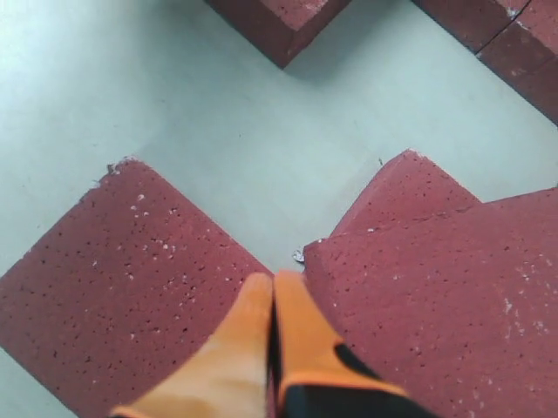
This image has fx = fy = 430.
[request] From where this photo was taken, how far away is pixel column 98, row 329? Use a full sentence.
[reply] From where the picture was taken, pixel column 98, row 329 is about 0.23 m away.
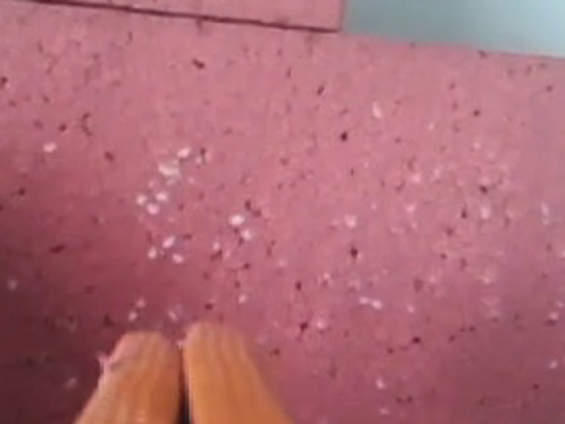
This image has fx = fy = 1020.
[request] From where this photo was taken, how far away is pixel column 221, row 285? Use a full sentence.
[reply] From where the picture was taken, pixel column 221, row 285 is about 0.17 m away.
